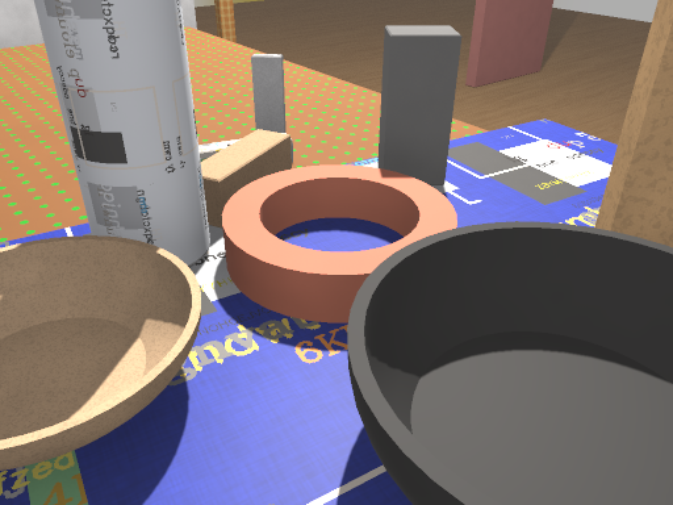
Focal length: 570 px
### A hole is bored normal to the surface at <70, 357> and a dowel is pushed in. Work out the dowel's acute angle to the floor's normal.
0°.

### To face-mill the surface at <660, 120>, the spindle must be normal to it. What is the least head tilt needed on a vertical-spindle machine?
90°.

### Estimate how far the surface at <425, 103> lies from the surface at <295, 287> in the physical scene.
15.2 centimeters.

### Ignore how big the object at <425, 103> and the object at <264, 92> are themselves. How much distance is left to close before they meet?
7.5 centimeters.

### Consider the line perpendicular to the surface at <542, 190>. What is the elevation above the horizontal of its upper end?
90°.

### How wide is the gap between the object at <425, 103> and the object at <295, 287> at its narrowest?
2.8 centimeters.

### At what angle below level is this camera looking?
32°.

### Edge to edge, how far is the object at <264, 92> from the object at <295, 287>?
9.6 centimeters.

